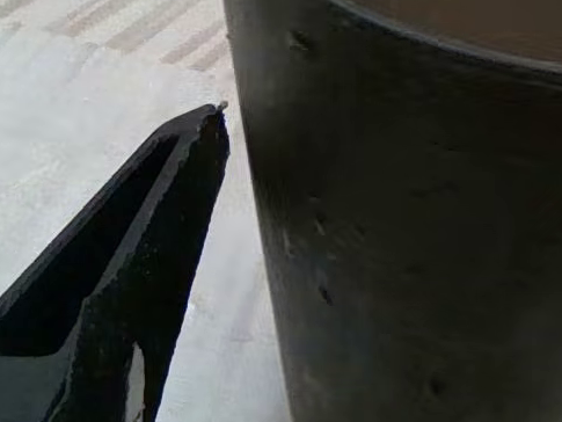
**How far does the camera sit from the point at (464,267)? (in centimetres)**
The camera is separated from the point at (464,267) by 9 cm.

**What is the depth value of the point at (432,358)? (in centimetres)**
From the lens, the point at (432,358) is about 11 cm away.

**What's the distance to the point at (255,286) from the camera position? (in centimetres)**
The point at (255,286) lies at roughly 21 cm from the camera.

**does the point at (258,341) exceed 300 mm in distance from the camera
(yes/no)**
No

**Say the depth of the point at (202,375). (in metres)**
The depth of the point at (202,375) is 0.19 m.

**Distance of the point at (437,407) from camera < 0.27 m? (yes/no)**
Yes

